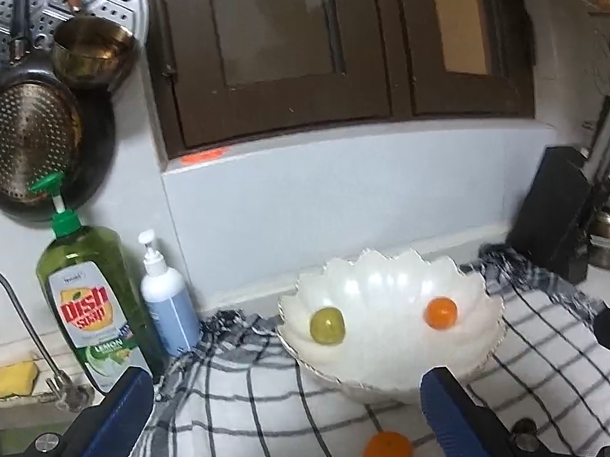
To push the green fruit located at (x=326, y=324) closer to the black knife block located at (x=561, y=203), which way in the camera image should the gripper shove it, left or right?
Right

Suppose a detector swapped the horizontal pixel positions of the black knife block located at (x=561, y=203) and the green fruit located at (x=326, y=324), with x growing rightward. Would the x-value it gives the green fruit located at (x=326, y=324) be too large or too small?
Too large

If pixels are streamed from the bottom row upward, does the black knife block located at (x=561, y=203) arrive after the green fruit located at (x=326, y=324)?
Yes

